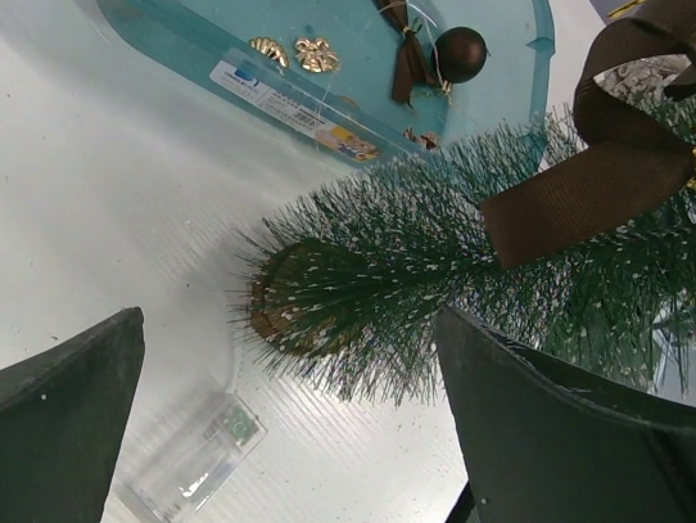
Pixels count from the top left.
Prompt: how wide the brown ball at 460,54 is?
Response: 0.045 meters.

